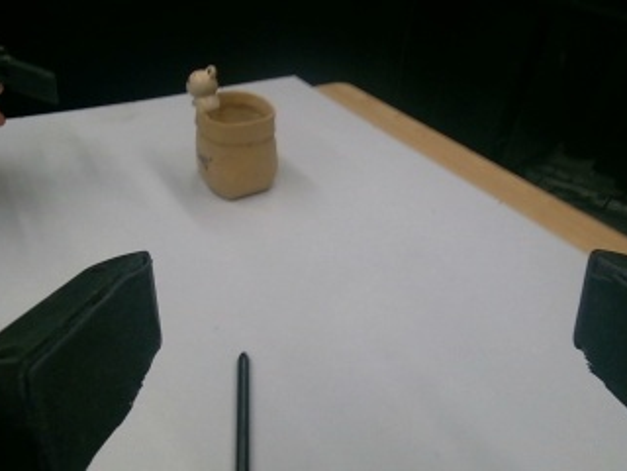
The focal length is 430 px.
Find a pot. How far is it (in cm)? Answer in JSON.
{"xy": [238, 148], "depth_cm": 37.2}
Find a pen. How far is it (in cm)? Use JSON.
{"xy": [243, 413], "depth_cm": 24.0}
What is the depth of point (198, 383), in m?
0.26
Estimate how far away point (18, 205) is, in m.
0.37
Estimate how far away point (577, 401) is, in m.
0.27
